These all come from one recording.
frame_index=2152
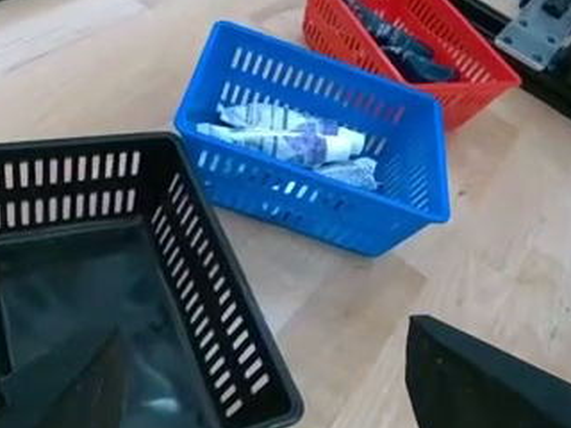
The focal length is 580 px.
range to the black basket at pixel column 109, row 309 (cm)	27.1
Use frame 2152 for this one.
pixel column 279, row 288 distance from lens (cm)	32.0
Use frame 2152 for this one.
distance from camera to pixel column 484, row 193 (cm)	44.0
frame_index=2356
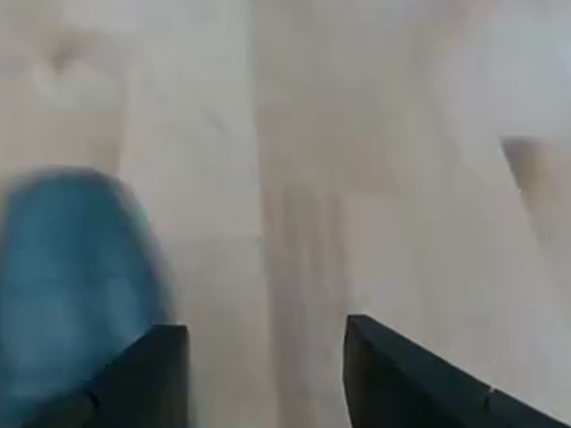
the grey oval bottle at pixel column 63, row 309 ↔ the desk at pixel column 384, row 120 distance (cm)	13.9
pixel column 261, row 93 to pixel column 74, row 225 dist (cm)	9.4
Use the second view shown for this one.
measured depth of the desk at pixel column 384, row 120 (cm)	22.5
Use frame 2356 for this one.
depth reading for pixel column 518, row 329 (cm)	18.2
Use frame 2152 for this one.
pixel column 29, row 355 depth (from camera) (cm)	24.3
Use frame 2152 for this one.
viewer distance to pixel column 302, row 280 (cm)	32.9
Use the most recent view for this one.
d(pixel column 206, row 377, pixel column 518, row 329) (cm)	9.6
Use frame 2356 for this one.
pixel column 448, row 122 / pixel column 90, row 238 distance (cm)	14.5
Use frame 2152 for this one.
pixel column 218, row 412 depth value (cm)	25.5
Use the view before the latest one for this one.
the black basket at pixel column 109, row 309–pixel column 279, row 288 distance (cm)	9.5
